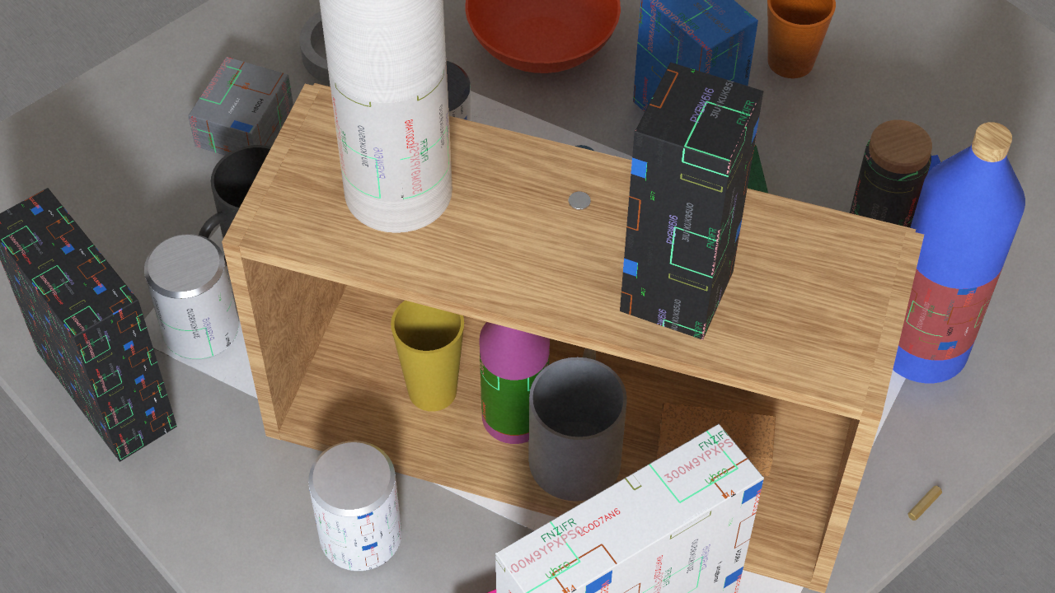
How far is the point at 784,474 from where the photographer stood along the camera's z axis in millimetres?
1604

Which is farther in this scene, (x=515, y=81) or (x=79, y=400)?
(x=515, y=81)

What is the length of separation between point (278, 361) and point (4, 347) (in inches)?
12.25

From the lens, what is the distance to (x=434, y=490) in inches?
63.46

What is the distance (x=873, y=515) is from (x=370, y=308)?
1.695ft

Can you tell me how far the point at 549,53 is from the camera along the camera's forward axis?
1.925 metres

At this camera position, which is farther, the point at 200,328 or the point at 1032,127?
the point at 1032,127

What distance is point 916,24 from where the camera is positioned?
195.8 cm

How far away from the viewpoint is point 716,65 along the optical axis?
174.5 cm

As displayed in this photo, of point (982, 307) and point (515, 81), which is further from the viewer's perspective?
point (515, 81)

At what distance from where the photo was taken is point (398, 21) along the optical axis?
1.216 m

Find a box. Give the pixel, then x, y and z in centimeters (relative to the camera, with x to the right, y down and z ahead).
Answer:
(85, 324), at (-36.9, 2.3, 146.7)

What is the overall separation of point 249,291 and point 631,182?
0.380 metres

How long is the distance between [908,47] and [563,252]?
0.712m

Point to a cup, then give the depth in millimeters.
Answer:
(429,367), 1568 millimeters

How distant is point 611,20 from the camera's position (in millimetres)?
1907

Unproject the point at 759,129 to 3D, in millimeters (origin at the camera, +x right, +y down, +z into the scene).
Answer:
(247, -178, 1867)

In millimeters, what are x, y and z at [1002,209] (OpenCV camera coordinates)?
(402, -73, 1484)

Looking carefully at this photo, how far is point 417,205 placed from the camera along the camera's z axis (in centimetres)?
138.3
